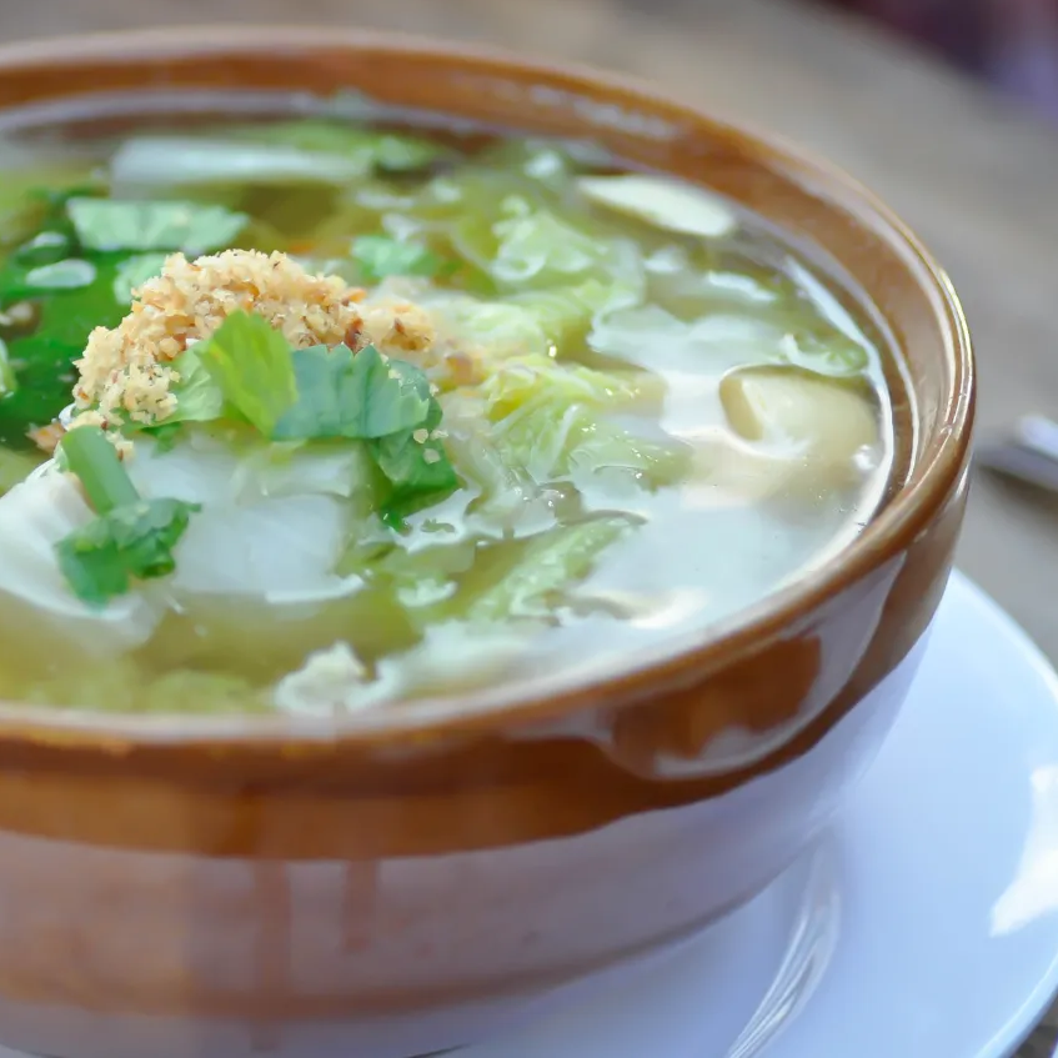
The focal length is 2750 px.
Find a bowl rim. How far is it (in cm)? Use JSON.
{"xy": [189, 731], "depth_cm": 26.8}
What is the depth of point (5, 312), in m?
0.392
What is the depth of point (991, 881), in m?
0.325
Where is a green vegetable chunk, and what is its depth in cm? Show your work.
Location: (154, 225)
Edges: (71, 222), (242, 229)
Size in the image = √((242 − 71)² + (229 − 222)²) = 171 px
Real size ≈ 2.5 cm
Depth = focal length × real size ÷ size in the image = 2750 × 2.5 ÷ 171 = 40.2 cm
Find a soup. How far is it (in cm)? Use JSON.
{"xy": [225, 410], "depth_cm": 33.3}
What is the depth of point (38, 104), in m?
0.424
